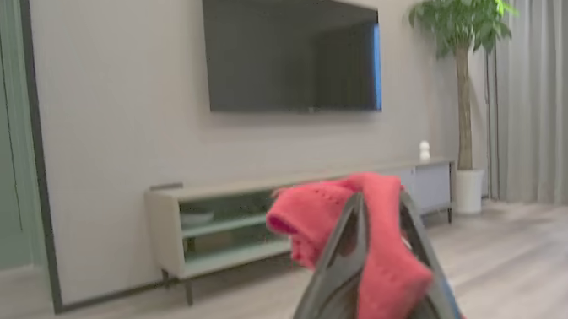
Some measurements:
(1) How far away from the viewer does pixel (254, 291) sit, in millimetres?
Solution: 2027 millimetres
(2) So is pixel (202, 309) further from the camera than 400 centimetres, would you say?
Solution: no
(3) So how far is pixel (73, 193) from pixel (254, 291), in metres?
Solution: 0.909 metres
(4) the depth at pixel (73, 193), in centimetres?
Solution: 205.0 centimetres
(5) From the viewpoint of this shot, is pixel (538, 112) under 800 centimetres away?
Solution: yes
